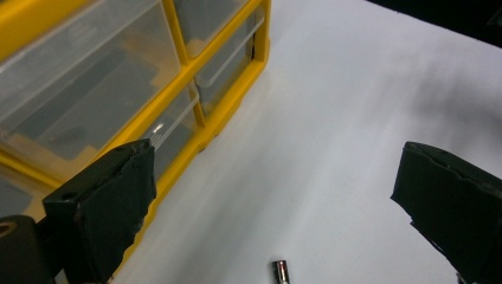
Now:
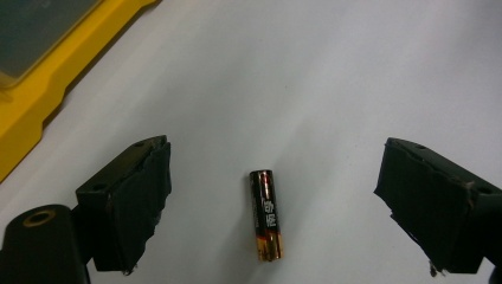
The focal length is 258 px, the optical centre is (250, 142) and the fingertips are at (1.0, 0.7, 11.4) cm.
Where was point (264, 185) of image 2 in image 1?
[281, 271]
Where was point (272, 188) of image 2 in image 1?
[287, 272]
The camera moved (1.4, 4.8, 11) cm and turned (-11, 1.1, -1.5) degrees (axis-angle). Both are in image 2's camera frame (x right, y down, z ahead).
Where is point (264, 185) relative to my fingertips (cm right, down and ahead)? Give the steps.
In image 1: (281, 271)
Lens distortion: small, but there's too little parallax to triangulate reliably
Estimated depth: about 14.6 cm
Right of the camera = (x - centre x) * depth / focal length = (264 - 250) * 14.6 / 258 = 0.8 cm
Down from the camera = (y - centre y) * depth / focal length = (185 - 142) * 14.6 / 258 = 2.4 cm
Offset = (right, down, depth) - fingertips = (0.8, 2.4, 14.6) - (1.0, 0.7, 11.4) = (-0.2, 1.7, 3.2) cm
Between the fingers? no
